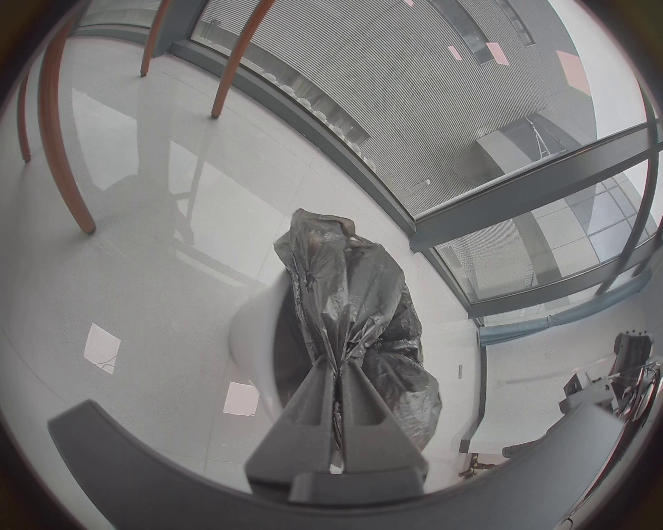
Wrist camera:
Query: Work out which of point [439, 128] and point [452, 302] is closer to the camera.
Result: point [439, 128]
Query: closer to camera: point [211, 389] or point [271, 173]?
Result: point [211, 389]
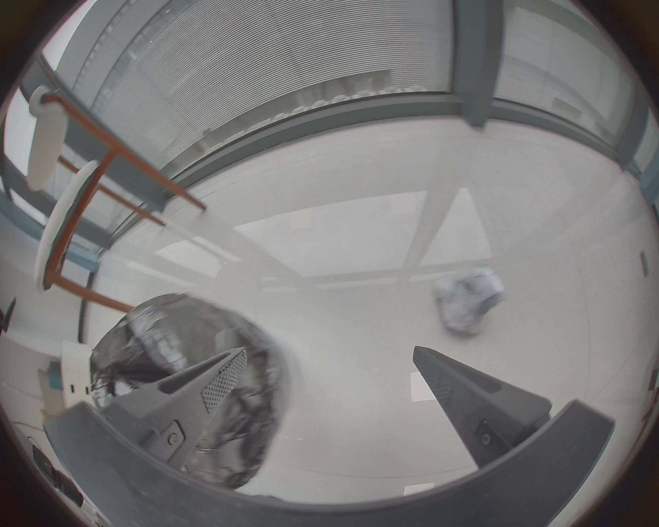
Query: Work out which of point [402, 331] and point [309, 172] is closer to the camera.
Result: point [402, 331]
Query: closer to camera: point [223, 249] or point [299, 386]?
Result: point [299, 386]
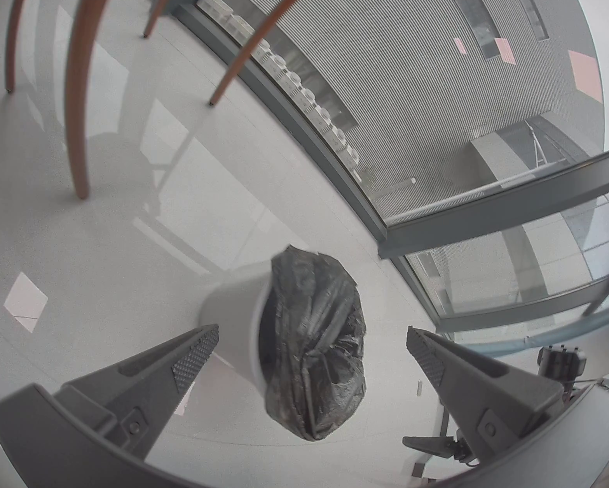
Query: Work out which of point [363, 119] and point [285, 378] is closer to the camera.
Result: point [285, 378]
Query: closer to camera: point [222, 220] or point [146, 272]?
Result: point [146, 272]
